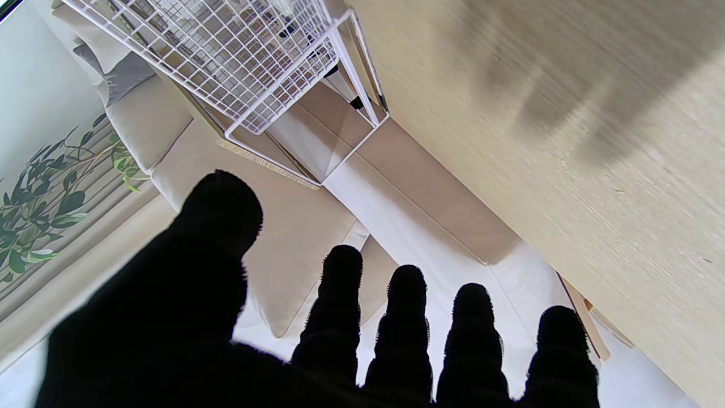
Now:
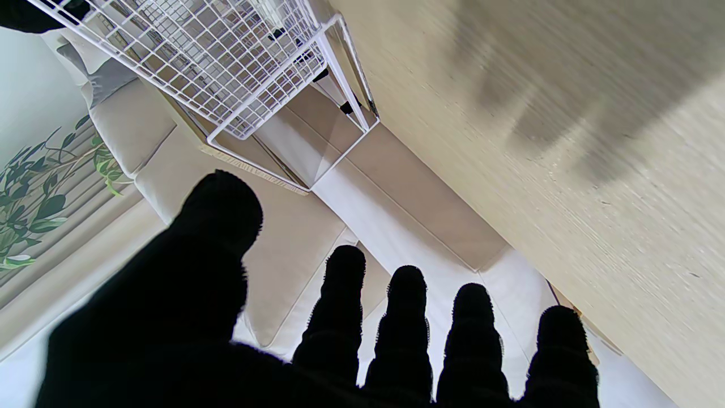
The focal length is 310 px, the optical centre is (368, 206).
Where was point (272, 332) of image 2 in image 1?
[286, 323]
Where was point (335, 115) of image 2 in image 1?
[345, 111]
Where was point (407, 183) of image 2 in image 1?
[418, 176]
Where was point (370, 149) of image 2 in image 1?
[380, 143]
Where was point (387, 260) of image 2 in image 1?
[398, 253]
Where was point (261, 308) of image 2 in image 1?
[274, 299]
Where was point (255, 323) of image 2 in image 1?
[269, 314]
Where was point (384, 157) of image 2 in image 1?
[394, 150]
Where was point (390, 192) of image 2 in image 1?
[401, 186]
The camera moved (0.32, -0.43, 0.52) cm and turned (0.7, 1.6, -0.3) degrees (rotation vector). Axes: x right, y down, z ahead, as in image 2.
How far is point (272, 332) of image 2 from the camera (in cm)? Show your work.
In image 1: (286, 323)
Lens distortion: small
Without the rotation = (286, 323) rotated by (-0.7, -1.6, 0.3) degrees = (276, 328)
Disparity in x = 276 - 272 = 4 px, too small to triangulate
Estimated depth ~ 53.3 cm
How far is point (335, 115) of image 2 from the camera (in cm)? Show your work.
In image 1: (345, 111)
Lens distortion: small
Without the rotation = (345, 111) rotated by (-0.7, -1.6, 0.3) degrees = (337, 115)
Disparity in x = 337 - 335 = 2 px, too small to triangulate
Estimated depth ~ 53.9 cm
